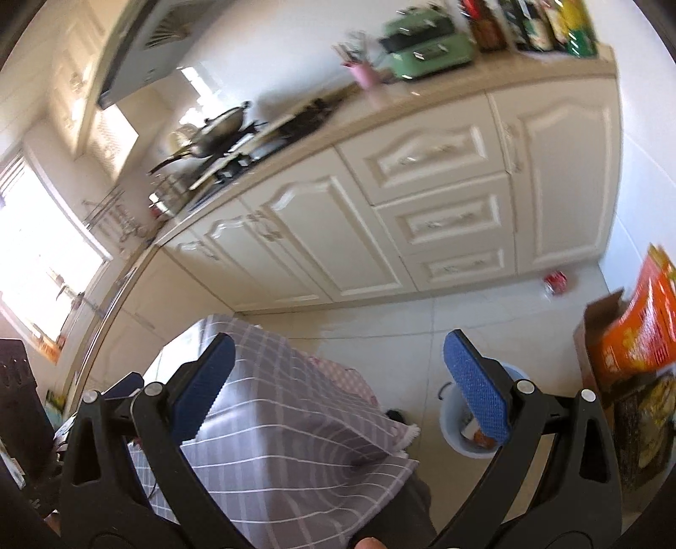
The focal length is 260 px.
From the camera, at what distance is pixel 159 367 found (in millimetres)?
453

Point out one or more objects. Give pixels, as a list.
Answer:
- bin (454, 427)

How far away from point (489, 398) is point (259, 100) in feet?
4.641

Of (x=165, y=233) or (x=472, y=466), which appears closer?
(x=472, y=466)

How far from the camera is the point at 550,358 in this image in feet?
2.061

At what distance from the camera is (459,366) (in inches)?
3.80

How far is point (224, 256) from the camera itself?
46.06 inches

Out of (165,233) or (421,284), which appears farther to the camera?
(165,233)

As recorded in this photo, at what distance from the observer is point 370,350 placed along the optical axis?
1.069 meters

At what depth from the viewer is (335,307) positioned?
131.5 cm

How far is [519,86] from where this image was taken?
0.375 metres

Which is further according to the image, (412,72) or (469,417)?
(469,417)

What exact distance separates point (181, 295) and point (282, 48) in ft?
4.691

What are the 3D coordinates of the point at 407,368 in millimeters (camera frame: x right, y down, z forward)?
(259, 413, 927)

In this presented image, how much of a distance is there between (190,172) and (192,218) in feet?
2.550

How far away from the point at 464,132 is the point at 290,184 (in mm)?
517

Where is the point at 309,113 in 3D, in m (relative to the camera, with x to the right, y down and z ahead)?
(-0.114, -0.549, 0.855)

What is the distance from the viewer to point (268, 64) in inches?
36.89
